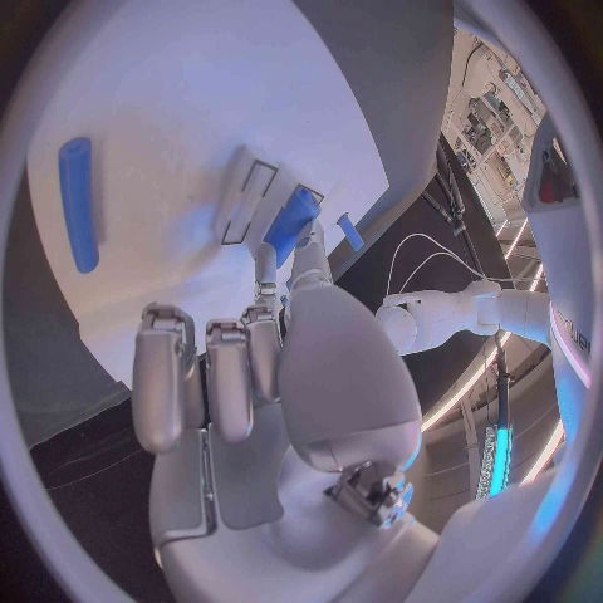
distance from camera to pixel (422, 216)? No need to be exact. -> roughly 54 centimetres
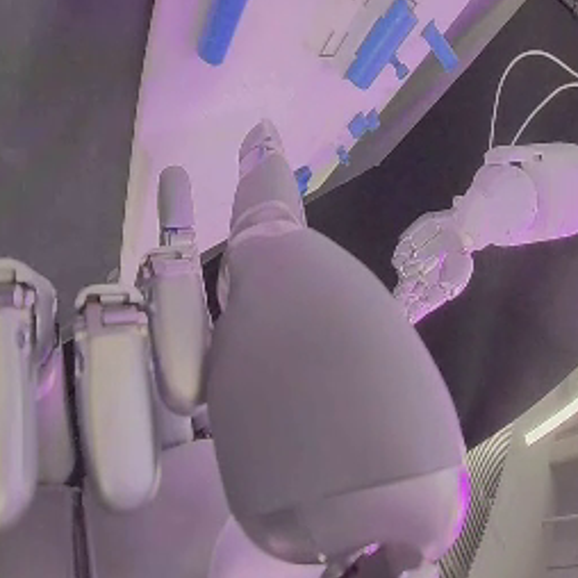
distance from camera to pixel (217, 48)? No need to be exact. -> roughly 11 centimetres
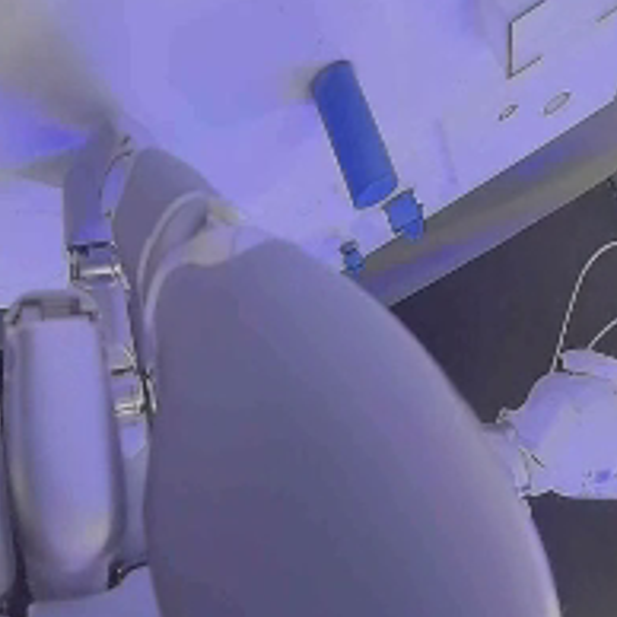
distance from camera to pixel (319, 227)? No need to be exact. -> roughly 29 centimetres
